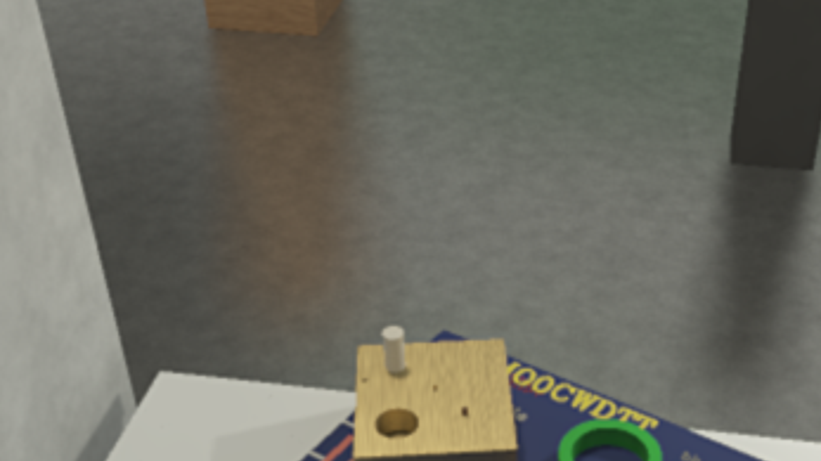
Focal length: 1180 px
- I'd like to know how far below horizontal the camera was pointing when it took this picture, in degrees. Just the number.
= 34
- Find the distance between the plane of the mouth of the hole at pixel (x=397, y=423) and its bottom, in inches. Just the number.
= 1.1
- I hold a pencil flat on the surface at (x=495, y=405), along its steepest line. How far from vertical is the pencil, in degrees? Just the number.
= 90
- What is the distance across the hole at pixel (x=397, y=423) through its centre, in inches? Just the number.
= 1.6
